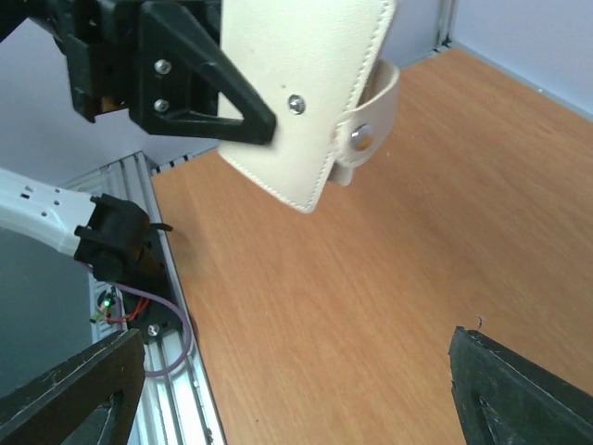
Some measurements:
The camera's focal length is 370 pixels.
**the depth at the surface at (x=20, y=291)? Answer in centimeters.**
About 56.7 cm.

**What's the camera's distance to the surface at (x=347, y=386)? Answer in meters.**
Looks like 0.408 m.

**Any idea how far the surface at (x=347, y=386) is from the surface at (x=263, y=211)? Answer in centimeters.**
Estimated: 29.0 cm.

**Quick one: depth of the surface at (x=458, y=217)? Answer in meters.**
The surface at (x=458, y=217) sits about 0.520 m away.

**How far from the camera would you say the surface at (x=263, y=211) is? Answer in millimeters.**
It's about 588 mm away.

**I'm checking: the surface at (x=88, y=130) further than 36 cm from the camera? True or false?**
True.

